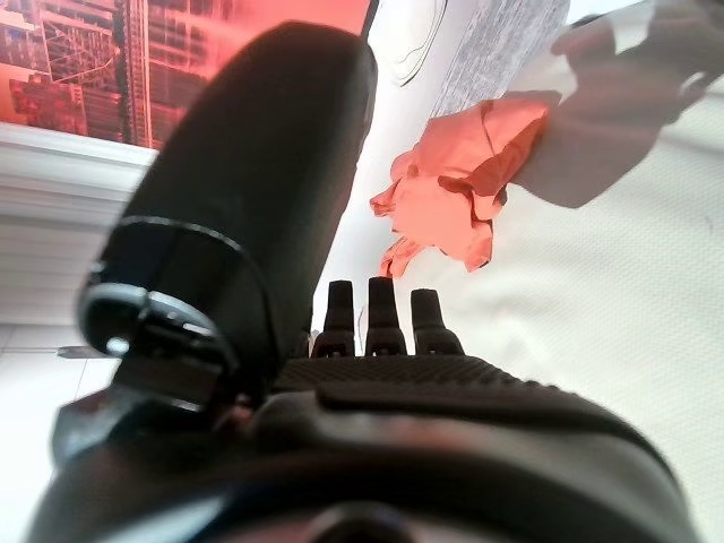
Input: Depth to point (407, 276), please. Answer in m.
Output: Approx. 0.520 m
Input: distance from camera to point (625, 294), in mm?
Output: Approx. 268 mm
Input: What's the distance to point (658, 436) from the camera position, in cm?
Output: Approx. 23.1 cm
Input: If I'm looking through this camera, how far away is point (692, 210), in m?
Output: Approx. 0.252 m
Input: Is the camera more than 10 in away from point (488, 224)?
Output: Yes
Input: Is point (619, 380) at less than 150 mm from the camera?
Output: No
